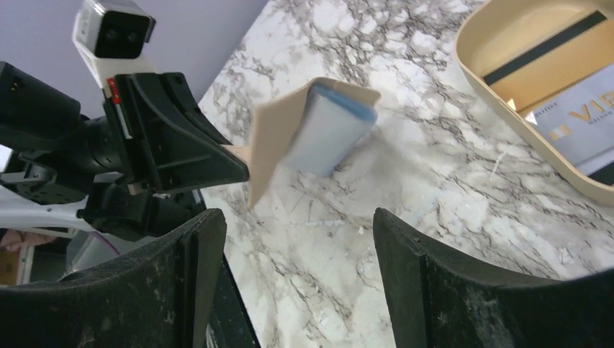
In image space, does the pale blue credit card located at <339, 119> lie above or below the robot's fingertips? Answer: Above.
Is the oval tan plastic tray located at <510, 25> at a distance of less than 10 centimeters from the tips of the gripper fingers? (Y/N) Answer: N.
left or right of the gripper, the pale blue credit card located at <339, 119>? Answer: Right.
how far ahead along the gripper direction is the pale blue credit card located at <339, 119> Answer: 4.9 inches.
